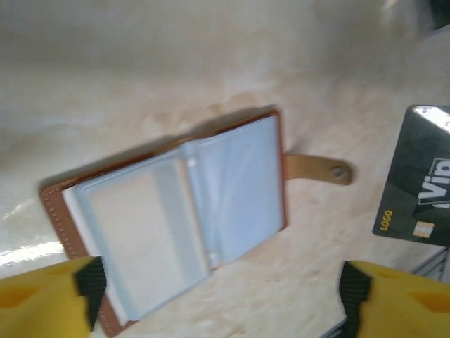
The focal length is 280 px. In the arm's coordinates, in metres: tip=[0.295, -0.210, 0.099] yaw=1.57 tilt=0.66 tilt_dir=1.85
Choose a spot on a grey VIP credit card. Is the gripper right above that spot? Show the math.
Grey VIP credit card: pixel (413, 214)
Spot straight below the gripper: (141, 202)
Gap right in the image ≈ 0.132 m
Gap up in the image ≈ -0.011 m
Image right, in the arm's axes = (cos(yaw), sin(yaw)) = (cos(1.57), sin(1.57)) = (0.001, 1.000)
Image up, in the arm's axes = (-sin(yaw), cos(yaw)) = (-1.000, 0.001)
Move = gap right × image right + gap up × image up = 0.132 × (0.001, 1.000) + (-0.011) × (-1.000, 0.001) = (0.011, 0.132) m
New position = tip + move = (0.295, -0.210) + (0.011, 0.132) = (0.306, -0.078) m
Length of the move = √(0.011² + 0.132²) = 0.132 m
Lined up (within 0.02 m)? 0.132 ≥ 0.02, so no
